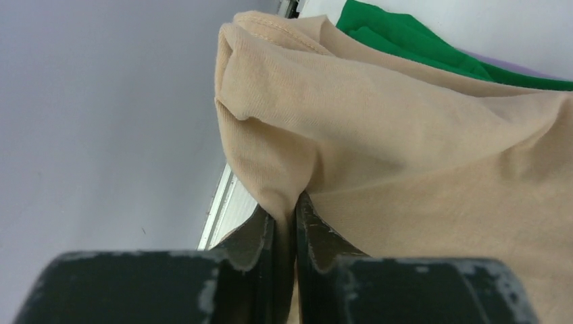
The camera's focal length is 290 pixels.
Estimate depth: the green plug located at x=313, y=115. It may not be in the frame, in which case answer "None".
None
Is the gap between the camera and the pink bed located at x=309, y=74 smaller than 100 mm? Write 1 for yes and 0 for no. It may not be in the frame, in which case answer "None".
None
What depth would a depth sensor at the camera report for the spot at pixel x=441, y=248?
Approx. 160 mm.
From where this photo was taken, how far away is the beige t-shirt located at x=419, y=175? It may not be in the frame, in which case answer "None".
Approx. 161 mm.
